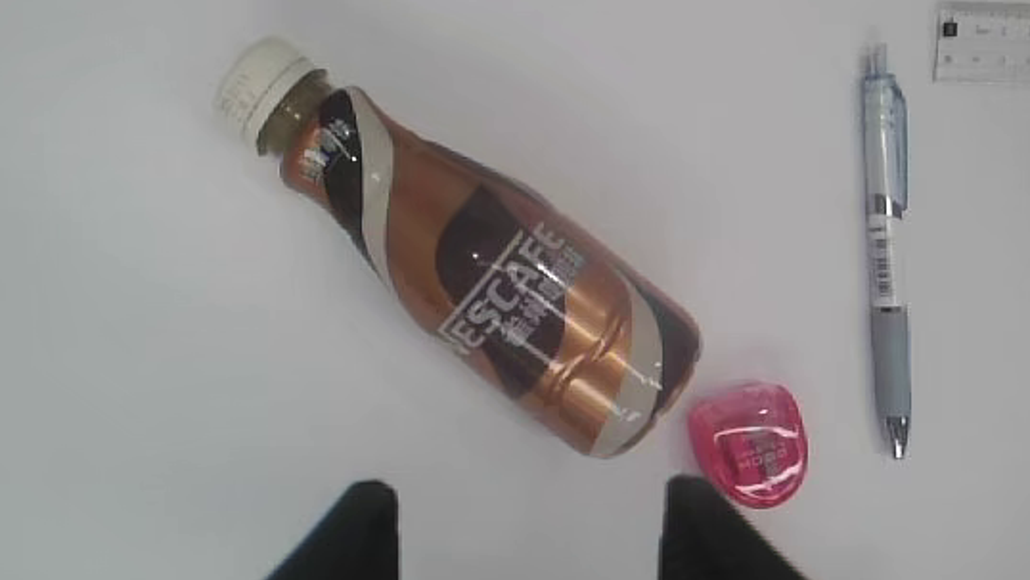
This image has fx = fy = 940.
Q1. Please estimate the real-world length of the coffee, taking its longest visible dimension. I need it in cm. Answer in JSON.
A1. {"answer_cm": 16}

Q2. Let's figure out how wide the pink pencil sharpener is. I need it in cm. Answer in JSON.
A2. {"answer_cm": 4}

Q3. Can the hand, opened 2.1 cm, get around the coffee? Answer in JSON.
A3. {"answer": false}

